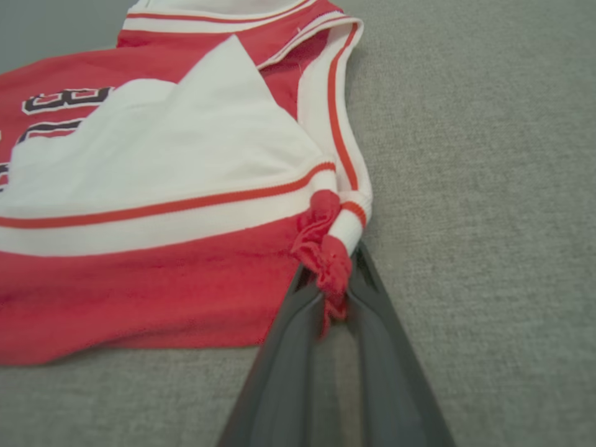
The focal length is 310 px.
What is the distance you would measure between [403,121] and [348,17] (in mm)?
74

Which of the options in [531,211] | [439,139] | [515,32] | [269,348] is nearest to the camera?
[269,348]

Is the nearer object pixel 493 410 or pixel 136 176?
pixel 493 410

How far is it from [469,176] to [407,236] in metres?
0.035

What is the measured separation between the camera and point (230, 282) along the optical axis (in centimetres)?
9.7

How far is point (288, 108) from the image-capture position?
5.55 inches

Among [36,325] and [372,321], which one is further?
[36,325]

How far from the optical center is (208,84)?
5.02 inches

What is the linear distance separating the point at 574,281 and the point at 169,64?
0.231 m

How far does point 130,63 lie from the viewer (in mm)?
211

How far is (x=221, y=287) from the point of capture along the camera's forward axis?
0.318 ft

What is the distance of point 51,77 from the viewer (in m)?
0.224

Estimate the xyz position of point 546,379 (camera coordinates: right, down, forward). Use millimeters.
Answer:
(62, 39, 70)

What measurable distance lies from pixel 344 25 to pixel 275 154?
0.111 metres

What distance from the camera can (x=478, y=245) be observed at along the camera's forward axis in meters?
0.092

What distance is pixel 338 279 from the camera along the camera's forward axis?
0.078 m

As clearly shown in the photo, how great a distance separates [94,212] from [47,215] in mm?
18

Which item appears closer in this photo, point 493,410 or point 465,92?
point 493,410

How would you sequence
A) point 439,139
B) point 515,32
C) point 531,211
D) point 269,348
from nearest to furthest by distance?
1. point 269,348
2. point 531,211
3. point 439,139
4. point 515,32

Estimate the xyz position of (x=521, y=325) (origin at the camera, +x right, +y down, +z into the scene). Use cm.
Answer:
(6.0, 2.8, 7.7)

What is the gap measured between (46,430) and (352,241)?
0.345 ft

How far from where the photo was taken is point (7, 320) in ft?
0.346

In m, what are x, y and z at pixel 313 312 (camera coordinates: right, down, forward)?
(0.004, 0.021, 0.073)
